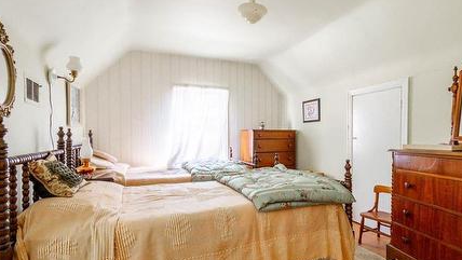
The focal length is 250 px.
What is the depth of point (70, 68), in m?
2.316
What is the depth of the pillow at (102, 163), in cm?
293.1
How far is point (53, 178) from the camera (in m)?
1.546
